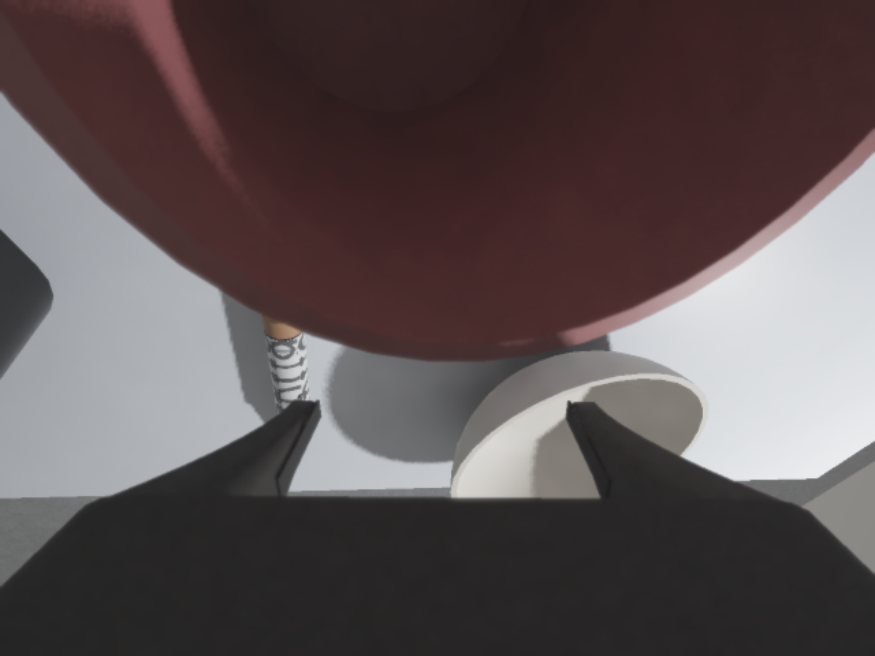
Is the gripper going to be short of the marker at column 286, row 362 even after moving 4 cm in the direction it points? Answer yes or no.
yes
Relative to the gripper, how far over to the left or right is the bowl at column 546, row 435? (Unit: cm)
6.4 cm right
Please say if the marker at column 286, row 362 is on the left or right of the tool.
left
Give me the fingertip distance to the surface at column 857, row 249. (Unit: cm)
25.2 cm
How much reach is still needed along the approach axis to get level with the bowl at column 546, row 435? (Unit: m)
0.136 m
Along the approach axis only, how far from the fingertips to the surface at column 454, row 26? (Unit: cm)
5.1 cm
